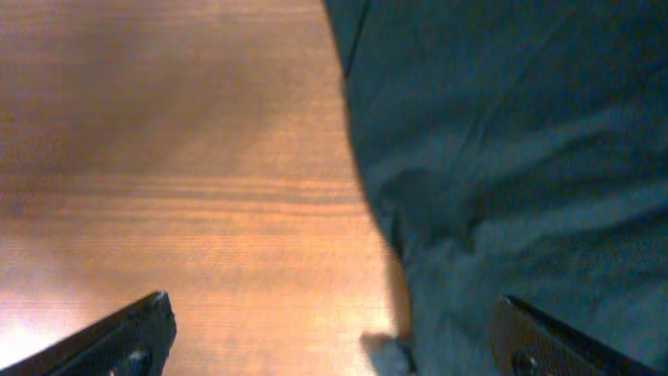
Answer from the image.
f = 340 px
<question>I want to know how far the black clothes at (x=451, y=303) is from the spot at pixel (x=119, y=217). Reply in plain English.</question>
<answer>That's roughly 27.6 centimeters.</answer>
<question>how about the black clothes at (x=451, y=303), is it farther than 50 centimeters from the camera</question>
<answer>No</answer>
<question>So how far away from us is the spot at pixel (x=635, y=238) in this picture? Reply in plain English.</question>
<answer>That's 24.3 centimeters.</answer>
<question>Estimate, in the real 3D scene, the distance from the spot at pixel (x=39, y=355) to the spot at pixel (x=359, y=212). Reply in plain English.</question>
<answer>About 22.6 centimeters, straight-line.</answer>
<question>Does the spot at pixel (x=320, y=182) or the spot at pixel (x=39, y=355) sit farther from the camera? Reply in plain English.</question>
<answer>The spot at pixel (x=320, y=182) is more distant.</answer>
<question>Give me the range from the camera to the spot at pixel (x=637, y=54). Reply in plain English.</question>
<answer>It's roughly 27.8 centimeters from the lens.</answer>
